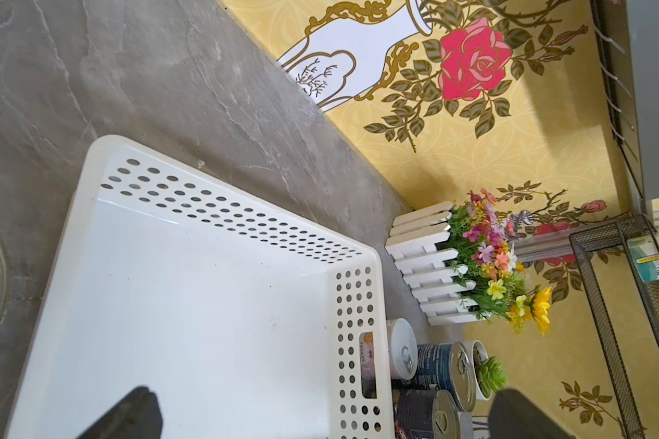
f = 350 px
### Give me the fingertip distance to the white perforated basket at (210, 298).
26.8 cm

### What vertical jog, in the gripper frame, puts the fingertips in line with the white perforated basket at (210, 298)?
down 13.8 cm

